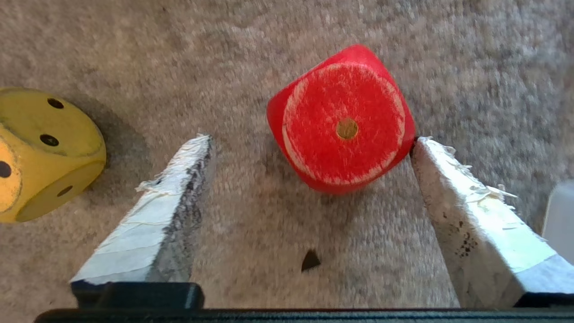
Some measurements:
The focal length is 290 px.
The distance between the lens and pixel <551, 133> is 16 cm.
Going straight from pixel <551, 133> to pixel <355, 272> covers 13 cm.
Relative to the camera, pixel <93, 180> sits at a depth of 18 cm.
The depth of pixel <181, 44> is 16 cm.
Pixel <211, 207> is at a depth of 18 cm.
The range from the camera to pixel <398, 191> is 17 cm.
